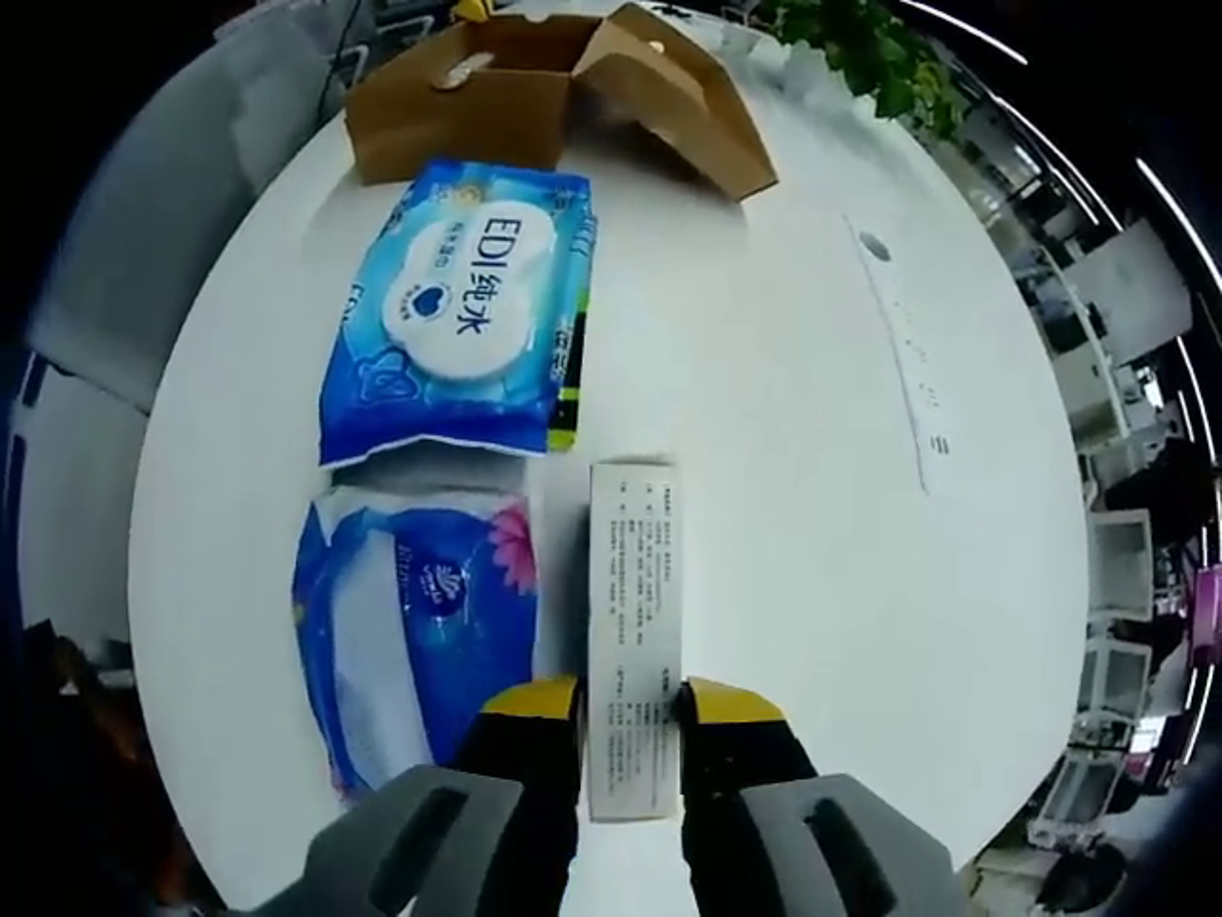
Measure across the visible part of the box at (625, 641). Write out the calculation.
Actual size ≈ 2.7 cm
Endpoints: (590, 641), (680, 642)
Size in pixels = √((680 - 590)² + (642 - 641)²) = 90 px
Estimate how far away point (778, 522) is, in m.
0.200
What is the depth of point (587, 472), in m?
0.182
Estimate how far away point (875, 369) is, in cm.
24.7
